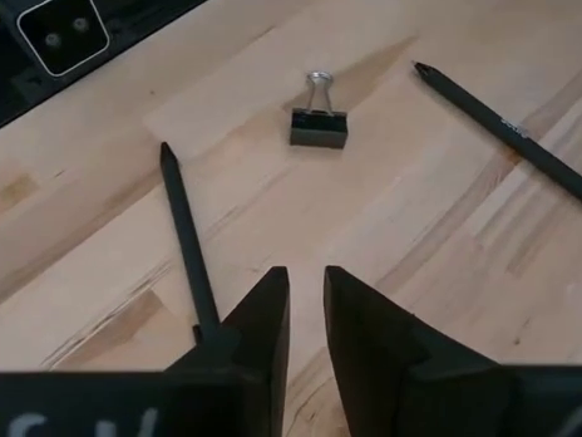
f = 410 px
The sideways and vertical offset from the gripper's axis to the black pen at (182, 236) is 0.057 m left and 0.032 m down.
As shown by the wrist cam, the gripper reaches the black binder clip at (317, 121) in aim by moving up.
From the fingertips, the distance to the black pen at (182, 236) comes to 0.118 m.
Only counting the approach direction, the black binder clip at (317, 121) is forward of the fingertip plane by 0.143 m.
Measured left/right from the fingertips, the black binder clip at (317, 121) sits 0.016 m right.
